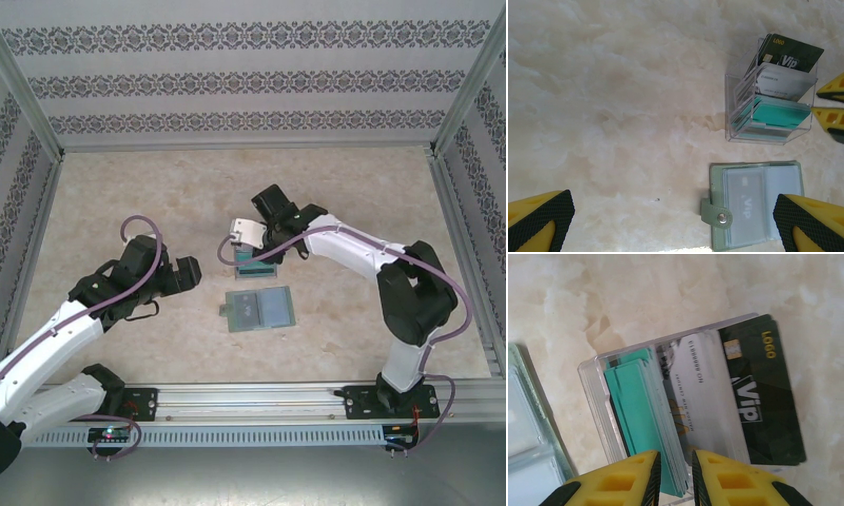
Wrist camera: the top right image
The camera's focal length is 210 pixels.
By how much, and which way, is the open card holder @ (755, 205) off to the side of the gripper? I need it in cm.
The off-center distance of the open card holder @ (755, 205) from the gripper centerline is 10.7 cm right.
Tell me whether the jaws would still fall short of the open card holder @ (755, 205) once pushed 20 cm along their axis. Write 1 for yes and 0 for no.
0
